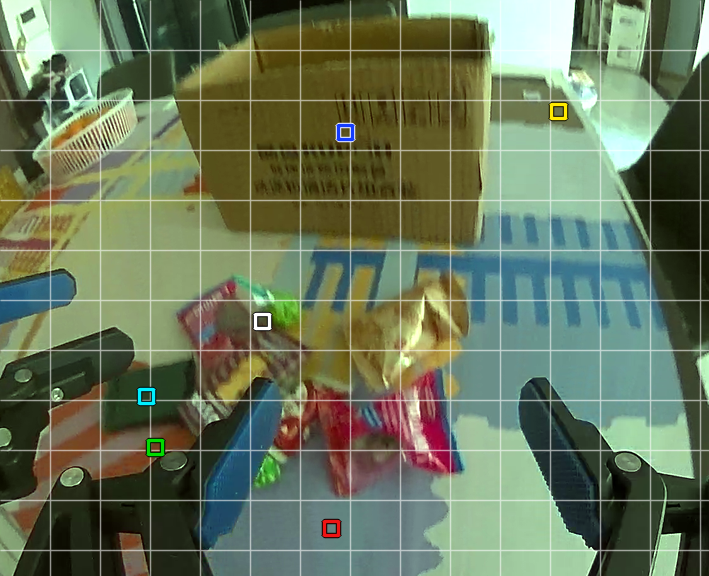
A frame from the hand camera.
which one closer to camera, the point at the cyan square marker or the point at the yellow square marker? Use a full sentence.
Of the point at the cyan square marker and the point at the yellow square marker, the shallower in depth is the point at the cyan square marker.

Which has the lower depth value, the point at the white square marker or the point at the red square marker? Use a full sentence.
Between the point at the red square marker and the point at the white square marker, the nearer to the camera turns out to be the point at the red square marker.

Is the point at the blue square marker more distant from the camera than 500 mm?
no

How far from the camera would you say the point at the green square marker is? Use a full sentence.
The point at the green square marker sits 229 mm from the camera.

